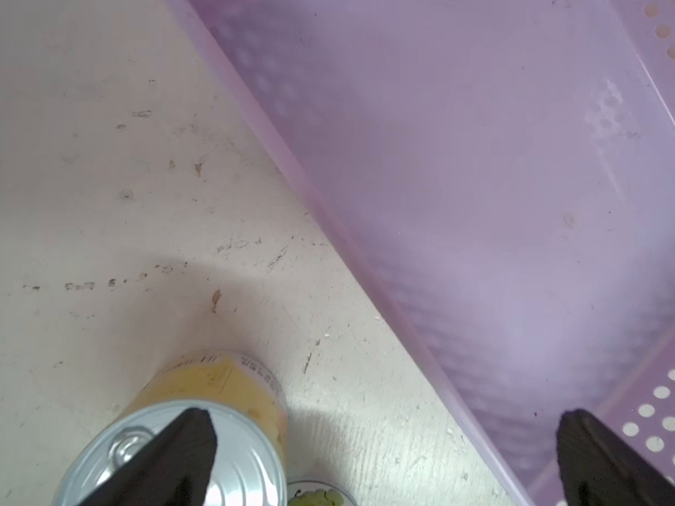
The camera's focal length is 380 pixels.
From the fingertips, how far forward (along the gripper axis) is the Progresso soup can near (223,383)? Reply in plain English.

Around 4.5 cm forward.

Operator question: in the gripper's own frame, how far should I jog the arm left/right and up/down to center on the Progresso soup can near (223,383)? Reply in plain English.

Move 6.5 cm left and 3.7 cm down.

